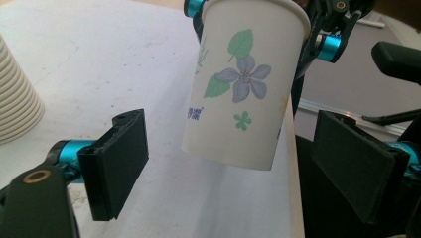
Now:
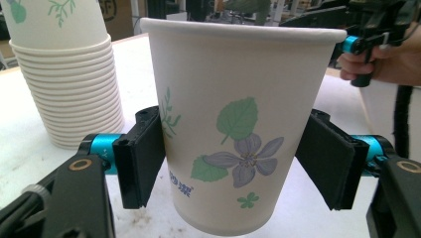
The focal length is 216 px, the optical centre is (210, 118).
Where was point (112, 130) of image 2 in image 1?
[31, 118]
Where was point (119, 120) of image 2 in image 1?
[37, 106]
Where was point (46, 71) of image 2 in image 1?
out of view
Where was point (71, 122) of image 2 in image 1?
out of view
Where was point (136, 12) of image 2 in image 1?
out of view
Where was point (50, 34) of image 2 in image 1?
out of view
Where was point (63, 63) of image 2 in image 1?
out of view
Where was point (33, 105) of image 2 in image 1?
out of view
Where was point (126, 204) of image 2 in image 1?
on the gripper
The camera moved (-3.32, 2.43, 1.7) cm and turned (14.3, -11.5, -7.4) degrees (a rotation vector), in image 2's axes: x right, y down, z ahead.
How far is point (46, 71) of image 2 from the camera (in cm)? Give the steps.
Same point in image 1: out of view, so can't triangulate
Depth ≈ 16.1 cm
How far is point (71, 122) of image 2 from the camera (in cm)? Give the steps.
Same point in image 1: out of view, so can't triangulate
Depth ≈ 18.7 cm
